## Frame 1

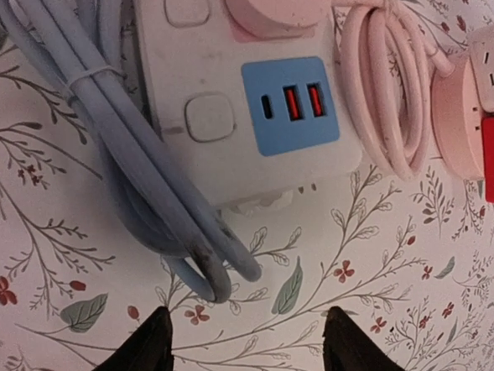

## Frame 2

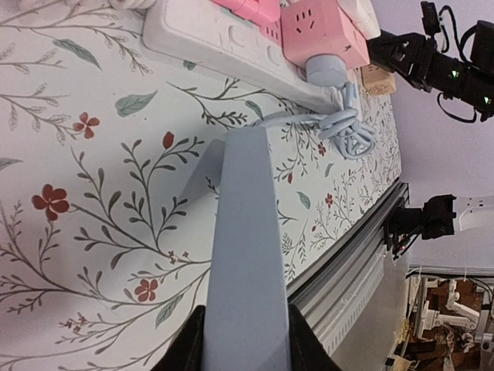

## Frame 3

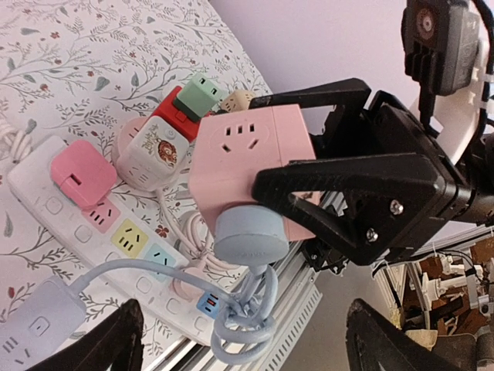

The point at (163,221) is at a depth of 0.331 m.
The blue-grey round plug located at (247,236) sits 0.109 m from the camera.
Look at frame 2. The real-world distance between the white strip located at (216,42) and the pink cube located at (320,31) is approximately 0.095 m.
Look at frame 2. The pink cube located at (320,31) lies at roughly 0.190 m from the camera.
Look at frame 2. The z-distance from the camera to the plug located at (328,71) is 0.203 m.
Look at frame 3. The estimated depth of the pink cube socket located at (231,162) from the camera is 0.119 m.
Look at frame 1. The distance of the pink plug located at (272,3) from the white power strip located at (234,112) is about 0.039 m.
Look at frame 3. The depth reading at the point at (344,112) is 0.157 m.
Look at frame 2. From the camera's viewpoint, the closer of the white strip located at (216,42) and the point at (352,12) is the white strip located at (216,42).
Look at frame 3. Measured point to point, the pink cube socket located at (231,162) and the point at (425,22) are 0.117 m apart.
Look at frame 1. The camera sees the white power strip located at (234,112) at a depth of 0.094 m.
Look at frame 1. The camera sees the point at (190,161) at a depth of 0.091 m.
